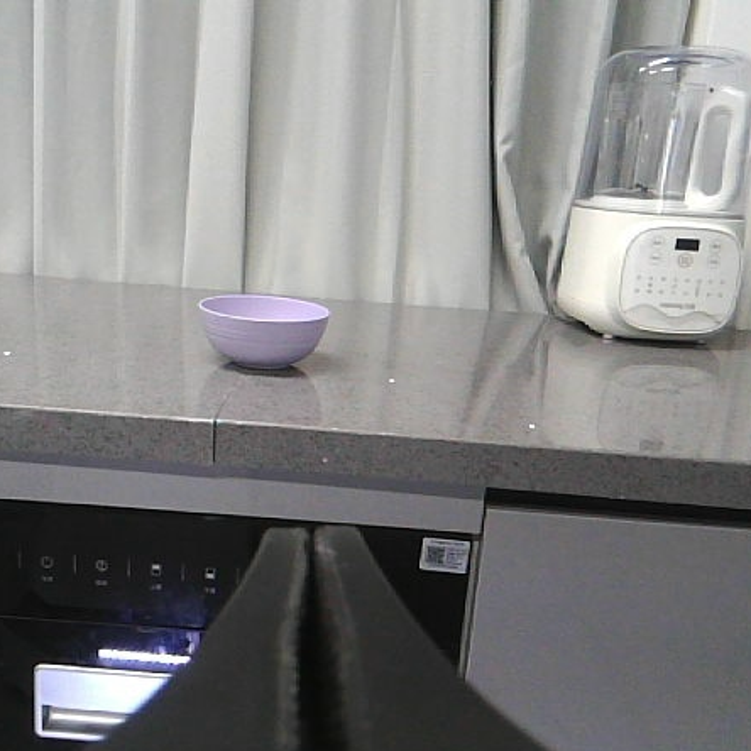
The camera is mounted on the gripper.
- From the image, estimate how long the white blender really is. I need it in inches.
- That's around 14.4 inches.
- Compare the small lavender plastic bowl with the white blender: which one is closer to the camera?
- Closer: the small lavender plastic bowl
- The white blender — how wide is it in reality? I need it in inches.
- Something like 9.2 inches.
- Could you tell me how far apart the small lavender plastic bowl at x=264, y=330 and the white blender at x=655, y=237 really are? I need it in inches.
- Best guess: 21.5 inches.
